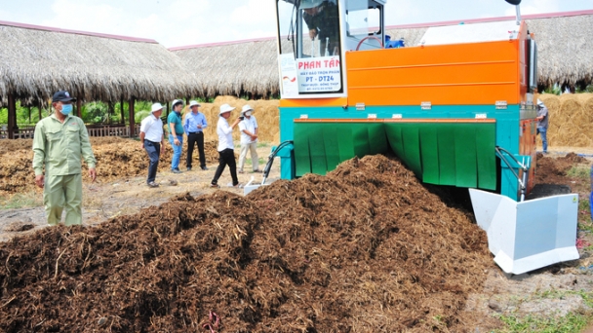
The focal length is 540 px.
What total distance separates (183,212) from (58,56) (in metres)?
19.1

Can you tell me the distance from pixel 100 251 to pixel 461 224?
4321 mm

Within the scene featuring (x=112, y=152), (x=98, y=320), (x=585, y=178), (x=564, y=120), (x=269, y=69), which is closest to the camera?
(x=98, y=320)

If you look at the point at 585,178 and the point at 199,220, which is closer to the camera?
the point at 199,220

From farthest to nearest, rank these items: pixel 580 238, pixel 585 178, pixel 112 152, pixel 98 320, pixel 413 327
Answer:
pixel 112 152 > pixel 585 178 > pixel 580 238 > pixel 413 327 > pixel 98 320

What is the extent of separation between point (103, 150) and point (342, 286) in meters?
10.4

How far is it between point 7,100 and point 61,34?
15.5ft

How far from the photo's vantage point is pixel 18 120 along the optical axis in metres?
34.0

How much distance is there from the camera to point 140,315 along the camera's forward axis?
322 cm

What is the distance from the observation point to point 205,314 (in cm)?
336

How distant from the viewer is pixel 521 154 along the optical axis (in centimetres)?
660

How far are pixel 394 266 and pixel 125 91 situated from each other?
19.5 m

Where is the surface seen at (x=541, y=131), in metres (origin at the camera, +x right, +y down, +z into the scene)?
(7.51, -1.06, 16.45)

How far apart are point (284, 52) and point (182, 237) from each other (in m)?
4.34

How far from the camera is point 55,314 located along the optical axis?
3.08m

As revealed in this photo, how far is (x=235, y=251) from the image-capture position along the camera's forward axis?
386 cm

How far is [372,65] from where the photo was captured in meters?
6.93

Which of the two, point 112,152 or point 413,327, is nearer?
point 413,327

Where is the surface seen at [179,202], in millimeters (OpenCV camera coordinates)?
(-932, 285, 4301)

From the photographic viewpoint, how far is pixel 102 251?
11.5 ft

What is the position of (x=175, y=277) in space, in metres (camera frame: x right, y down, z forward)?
(-0.78, 0.71, 3.46)

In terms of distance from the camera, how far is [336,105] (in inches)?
286

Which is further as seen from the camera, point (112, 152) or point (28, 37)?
point (28, 37)
